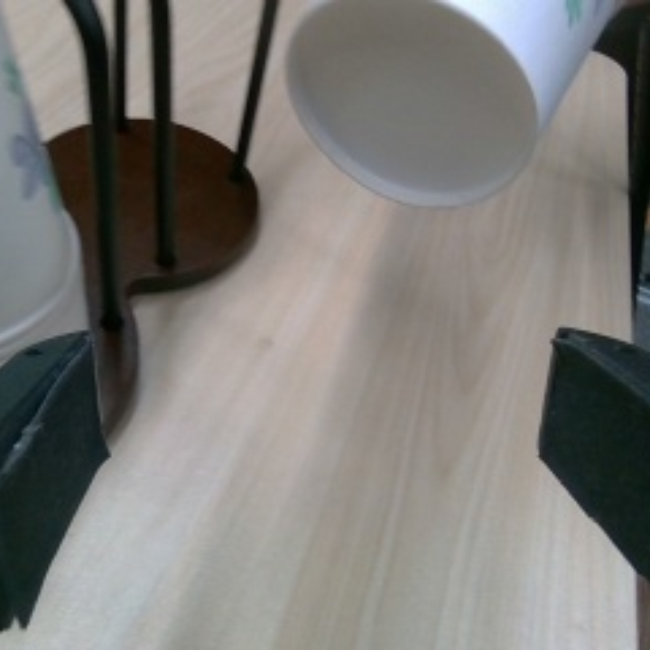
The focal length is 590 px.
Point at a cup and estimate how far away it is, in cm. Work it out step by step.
Location: (431, 79)
Edge pixels: (293, 102), (556, 102)
Size in pixels = 556 - 293 = 263 px
True size: about 5.3 cm
Distance from the camera = focal length * true size / size in pixels = 590 * 5.3 / 263 = 11.9 cm
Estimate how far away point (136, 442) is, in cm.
19.9
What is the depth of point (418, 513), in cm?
19.9
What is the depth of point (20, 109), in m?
0.130
